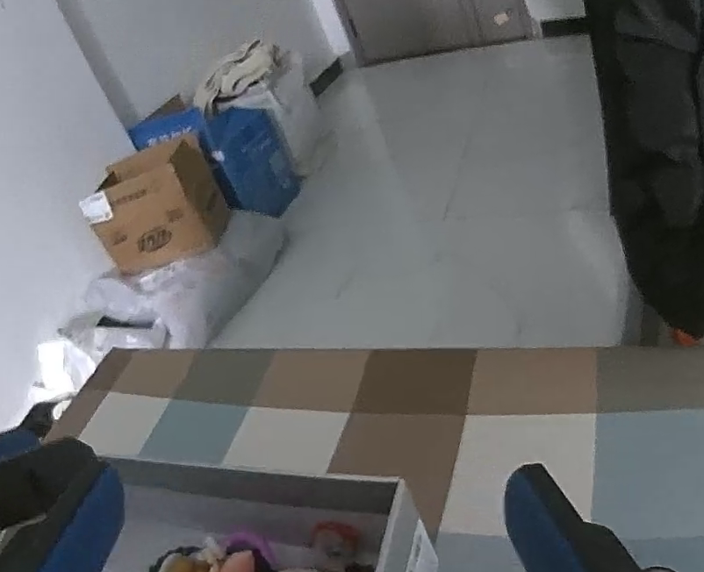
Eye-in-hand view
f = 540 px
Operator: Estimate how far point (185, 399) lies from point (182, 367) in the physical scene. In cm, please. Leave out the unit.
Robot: 3.3
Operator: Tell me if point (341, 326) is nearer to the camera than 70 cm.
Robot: no
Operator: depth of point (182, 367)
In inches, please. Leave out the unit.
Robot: 14.0
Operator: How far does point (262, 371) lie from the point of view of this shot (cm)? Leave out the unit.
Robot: 32.8
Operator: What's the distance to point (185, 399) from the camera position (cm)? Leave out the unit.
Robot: 32.9
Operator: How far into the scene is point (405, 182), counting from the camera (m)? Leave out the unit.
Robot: 1.393
